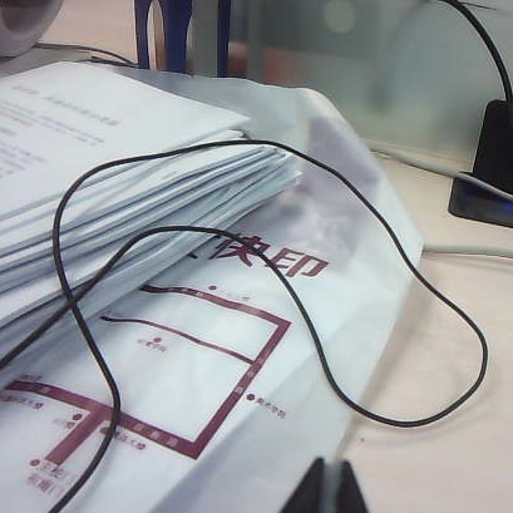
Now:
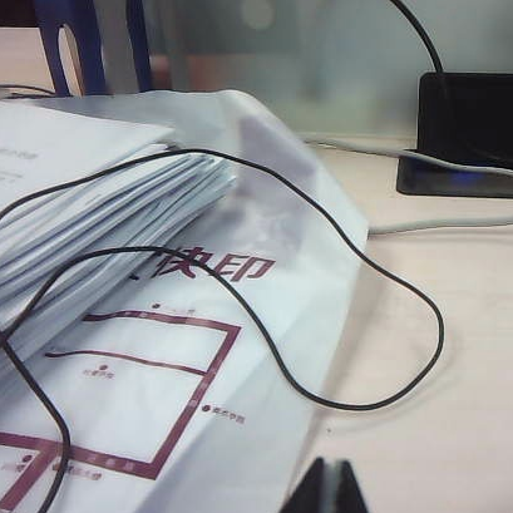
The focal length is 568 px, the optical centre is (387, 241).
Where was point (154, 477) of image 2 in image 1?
[195, 456]
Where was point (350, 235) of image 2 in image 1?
[406, 249]
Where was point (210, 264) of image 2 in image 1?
[267, 254]
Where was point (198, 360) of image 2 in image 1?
[247, 348]
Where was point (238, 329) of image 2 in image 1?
[288, 324]
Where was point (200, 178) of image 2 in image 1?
[269, 170]
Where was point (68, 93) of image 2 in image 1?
[148, 66]
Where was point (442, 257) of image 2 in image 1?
[488, 286]
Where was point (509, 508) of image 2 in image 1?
out of view
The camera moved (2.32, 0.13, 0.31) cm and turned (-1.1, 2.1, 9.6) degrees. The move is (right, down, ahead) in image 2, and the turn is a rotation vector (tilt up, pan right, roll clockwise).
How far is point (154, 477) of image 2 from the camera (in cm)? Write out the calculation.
Match in image 1: (195, 456)
Lens distortion: small
With the camera's turn undone = (195, 456) rotated by (1.1, -2.1, -9.6) degrees = (211, 477)
Parallax in x = 211 - 154 = 57 px
Pixels from centre = 211 - 387 = -176 px
Depth = (focal length × move right - pixels from centre × move ahead) / parallax = (568 × 2.32 - (-176) × 0.31) / 57 = (1317.76 - (-54.56)) / 57 = 1372.32 / 57 = 24.1 cm
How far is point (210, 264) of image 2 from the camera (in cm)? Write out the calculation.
Match in image 1: (267, 254)
Lens distortion: small
With the camera's turn undone = (267, 254) rotated by (1.1, -2.1, -9.6) degrees = (248, 265)
Parallax in x = 248 - 210 = 38 px
Pixels from centre = 248 - 387 = -139 px
Depth = (focal length × move right - pixels from centre × move ahead) / parallax = (568 × 2.32 - (-139) × 0.31) / 38 = (1317.76 - (-43.09)) / 38 = 1360.85 / 38 = 35.8 cm
